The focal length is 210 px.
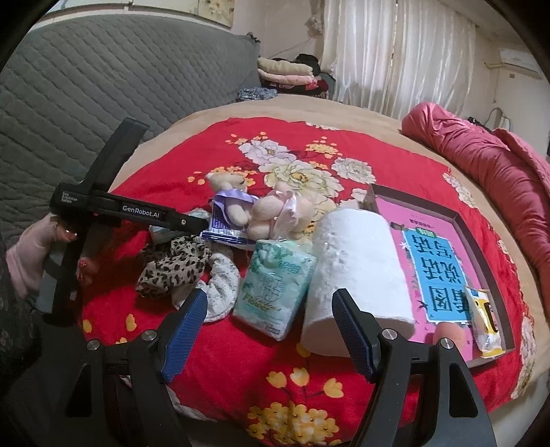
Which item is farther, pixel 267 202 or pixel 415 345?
pixel 267 202

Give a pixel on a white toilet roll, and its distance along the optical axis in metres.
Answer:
(357, 268), 0.145 metres

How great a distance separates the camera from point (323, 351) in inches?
6.27

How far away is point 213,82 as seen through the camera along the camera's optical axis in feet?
2.990

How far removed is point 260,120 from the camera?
0.644 metres

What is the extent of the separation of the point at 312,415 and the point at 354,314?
122 mm

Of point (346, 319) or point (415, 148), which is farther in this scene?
point (415, 148)

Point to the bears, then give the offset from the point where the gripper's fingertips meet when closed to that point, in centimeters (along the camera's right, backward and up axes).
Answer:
(237, 202), offset (-3.7, -9.3, 7.1)

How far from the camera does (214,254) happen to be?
0.215 metres

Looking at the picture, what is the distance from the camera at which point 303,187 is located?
0.363m

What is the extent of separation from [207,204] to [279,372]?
251 mm

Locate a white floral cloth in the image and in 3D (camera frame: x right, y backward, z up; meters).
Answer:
(220, 289), at (-0.048, -0.190, -0.050)

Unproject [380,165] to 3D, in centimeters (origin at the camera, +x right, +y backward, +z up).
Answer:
(28.6, -48.5, 18.4)

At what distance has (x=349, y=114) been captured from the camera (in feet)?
3.425

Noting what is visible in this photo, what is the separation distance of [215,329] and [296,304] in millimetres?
79

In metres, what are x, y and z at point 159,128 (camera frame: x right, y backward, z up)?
(-0.431, -0.662, 0.414)

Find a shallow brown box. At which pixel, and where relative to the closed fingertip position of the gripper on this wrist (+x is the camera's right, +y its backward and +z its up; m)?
(412, 199), offset (0.260, -0.198, 0.103)

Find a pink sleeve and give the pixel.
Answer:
(30,254)

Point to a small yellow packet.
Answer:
[484, 319]

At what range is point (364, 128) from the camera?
2.669 ft

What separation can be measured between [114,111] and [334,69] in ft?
8.332

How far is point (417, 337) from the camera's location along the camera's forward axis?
16.5 centimetres
